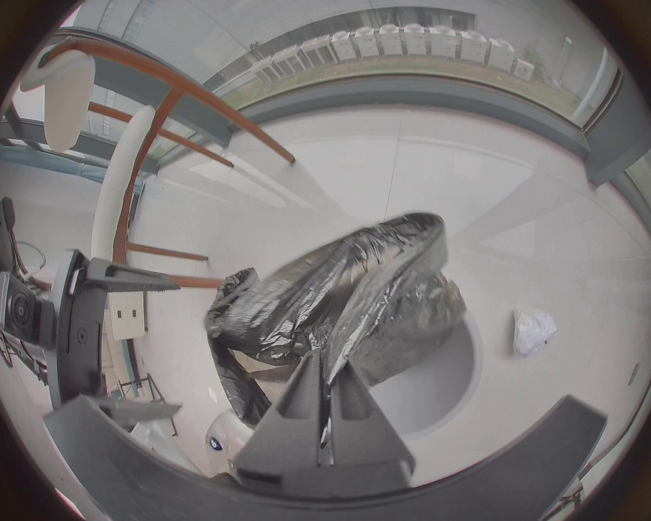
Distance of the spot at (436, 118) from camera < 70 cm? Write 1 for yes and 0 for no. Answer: 1
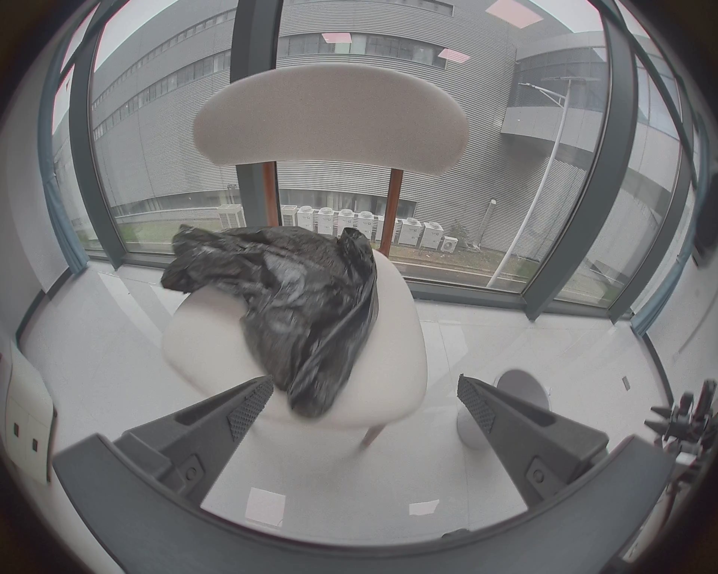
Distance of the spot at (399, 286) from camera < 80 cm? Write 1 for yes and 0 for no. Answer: 1
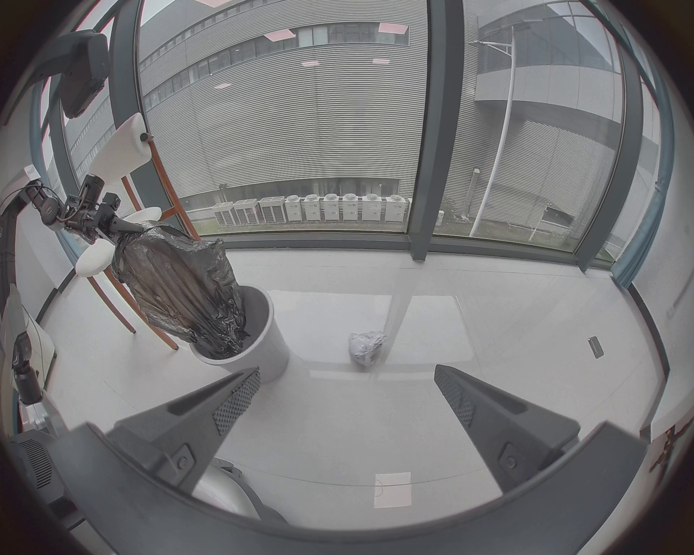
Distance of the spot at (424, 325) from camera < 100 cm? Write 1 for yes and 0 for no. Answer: 1
